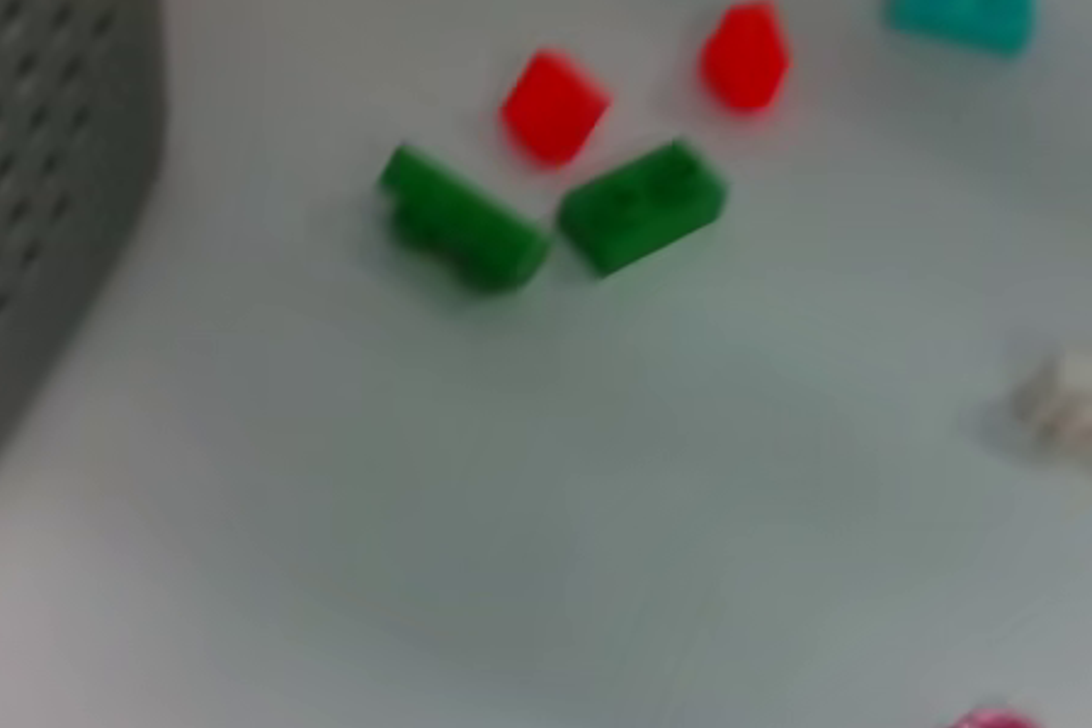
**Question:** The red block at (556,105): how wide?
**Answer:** 0.7 inches

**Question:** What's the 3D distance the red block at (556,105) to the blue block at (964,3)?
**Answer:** 4.3 inches

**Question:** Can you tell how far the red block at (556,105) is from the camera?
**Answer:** 11.8 inches

